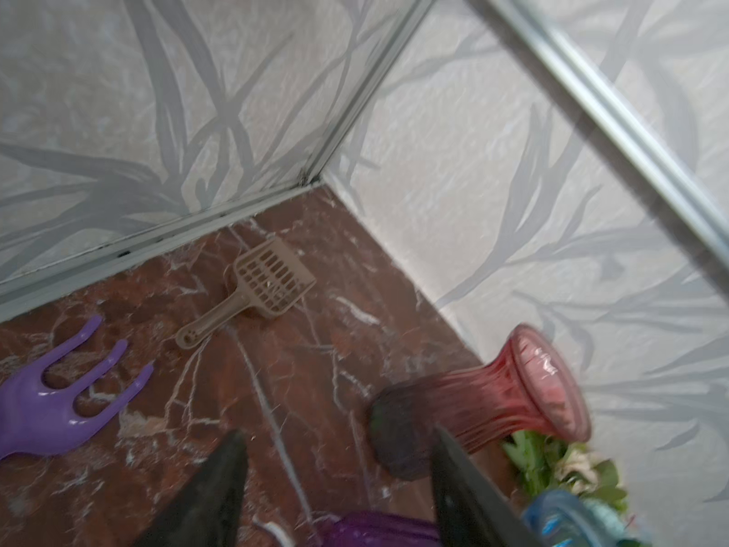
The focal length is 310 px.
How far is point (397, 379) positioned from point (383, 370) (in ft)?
0.097

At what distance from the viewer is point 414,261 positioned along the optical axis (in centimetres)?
68.2

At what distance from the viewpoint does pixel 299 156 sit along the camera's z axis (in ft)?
1.973

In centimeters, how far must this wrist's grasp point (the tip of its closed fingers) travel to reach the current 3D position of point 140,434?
25.1

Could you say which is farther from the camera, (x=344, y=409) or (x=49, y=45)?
(x=344, y=409)

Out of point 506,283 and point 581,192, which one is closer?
point 581,192

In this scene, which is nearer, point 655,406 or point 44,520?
point 44,520

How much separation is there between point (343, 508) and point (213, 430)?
6.28 inches

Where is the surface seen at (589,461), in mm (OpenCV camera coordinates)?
(408, 323, 603)

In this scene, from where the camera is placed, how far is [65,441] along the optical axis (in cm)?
21.0

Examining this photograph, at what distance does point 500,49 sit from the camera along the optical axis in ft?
1.595

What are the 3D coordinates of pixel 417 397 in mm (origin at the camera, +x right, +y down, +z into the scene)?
(57, 131, 352)

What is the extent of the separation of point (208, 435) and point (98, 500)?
8.5 cm

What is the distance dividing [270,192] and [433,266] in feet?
1.199

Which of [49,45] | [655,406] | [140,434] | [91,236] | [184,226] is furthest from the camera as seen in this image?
[655,406]

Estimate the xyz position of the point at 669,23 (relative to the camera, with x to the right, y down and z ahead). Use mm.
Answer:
(377, -293, 419)

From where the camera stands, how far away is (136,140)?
0.284 meters

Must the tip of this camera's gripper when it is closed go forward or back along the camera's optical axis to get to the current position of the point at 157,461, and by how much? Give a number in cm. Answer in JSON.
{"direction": "forward", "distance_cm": 15.0}

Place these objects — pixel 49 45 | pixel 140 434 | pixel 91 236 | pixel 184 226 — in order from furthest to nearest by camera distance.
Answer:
pixel 184 226, pixel 91 236, pixel 140 434, pixel 49 45

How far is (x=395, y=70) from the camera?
0.549 m

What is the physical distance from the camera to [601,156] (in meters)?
0.496

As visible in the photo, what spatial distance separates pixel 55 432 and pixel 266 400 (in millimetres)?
174

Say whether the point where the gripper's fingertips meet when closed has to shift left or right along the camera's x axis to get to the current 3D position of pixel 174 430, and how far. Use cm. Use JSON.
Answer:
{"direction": "left", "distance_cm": 16.3}

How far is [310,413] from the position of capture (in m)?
0.357

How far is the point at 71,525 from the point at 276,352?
0.211m

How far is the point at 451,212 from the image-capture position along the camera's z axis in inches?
24.17

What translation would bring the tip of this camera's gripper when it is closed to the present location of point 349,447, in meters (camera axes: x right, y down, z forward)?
(-0.010, 0.145, 0.275)
